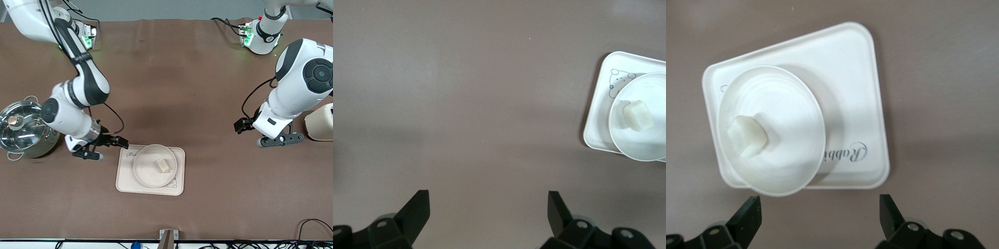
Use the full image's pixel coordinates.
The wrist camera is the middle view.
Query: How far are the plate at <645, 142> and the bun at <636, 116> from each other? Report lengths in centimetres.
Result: Approx. 8.4 centimetres.
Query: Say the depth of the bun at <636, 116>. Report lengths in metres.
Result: Approx. 0.443 metres.
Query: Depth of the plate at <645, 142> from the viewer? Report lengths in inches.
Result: Approx. 18.8 inches.
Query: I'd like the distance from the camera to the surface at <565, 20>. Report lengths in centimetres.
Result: Approx. 42.5 centimetres.
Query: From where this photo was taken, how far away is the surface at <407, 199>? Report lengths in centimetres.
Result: Approx. 47.8 centimetres.
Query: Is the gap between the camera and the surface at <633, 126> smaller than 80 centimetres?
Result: Yes.
